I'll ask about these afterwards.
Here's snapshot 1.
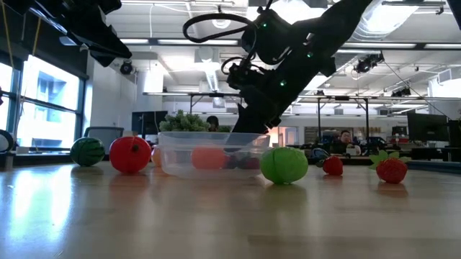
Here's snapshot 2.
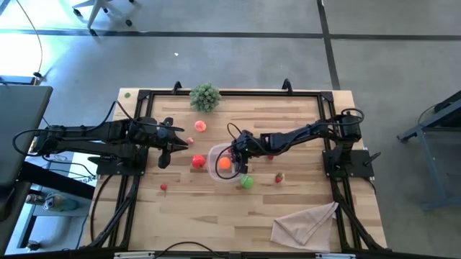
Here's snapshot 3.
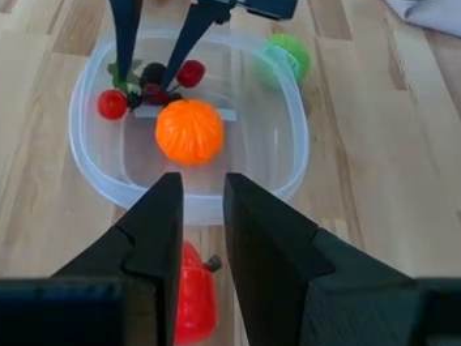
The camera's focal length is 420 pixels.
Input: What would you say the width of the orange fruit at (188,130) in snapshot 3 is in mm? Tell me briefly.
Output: 51 mm, roughly.
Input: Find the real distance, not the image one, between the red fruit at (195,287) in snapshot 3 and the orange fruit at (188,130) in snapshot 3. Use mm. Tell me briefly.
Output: Around 111 mm, point to point.
